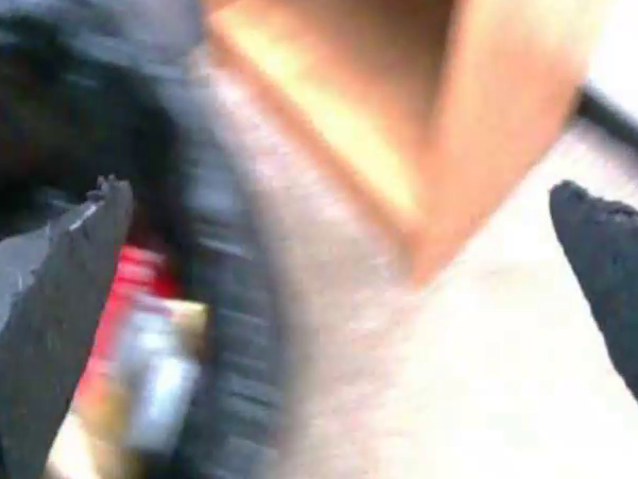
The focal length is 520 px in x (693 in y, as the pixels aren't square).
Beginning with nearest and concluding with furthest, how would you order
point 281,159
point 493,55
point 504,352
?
point 493,55
point 504,352
point 281,159

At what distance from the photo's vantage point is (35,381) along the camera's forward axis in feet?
0.266

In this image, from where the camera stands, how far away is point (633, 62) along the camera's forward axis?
63.4cm

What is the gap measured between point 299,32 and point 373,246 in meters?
0.237

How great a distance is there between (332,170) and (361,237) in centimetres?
7.1

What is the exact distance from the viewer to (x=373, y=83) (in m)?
0.617

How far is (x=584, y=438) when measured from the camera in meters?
0.489

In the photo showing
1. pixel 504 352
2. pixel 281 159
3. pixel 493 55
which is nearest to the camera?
pixel 493 55

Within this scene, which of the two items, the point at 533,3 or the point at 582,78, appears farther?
the point at 582,78

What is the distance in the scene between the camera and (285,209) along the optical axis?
2.014 feet

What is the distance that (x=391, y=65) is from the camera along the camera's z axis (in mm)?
631

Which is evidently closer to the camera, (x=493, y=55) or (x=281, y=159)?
(x=493, y=55)

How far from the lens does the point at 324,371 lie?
51.7 centimetres

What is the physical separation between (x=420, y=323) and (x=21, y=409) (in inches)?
19.41

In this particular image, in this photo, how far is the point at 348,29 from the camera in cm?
66.4

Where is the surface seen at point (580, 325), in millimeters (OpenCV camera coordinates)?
(271, 66, 546)

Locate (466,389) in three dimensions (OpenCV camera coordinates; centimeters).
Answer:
(14.3, 10.8, 51.0)

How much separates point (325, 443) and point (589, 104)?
1.597ft

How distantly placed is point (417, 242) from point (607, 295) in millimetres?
432

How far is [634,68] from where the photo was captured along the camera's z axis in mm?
637

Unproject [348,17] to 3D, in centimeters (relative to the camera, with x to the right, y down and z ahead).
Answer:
(3.9, -22.2, 67.4)

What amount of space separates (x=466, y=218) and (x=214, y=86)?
37.9 cm
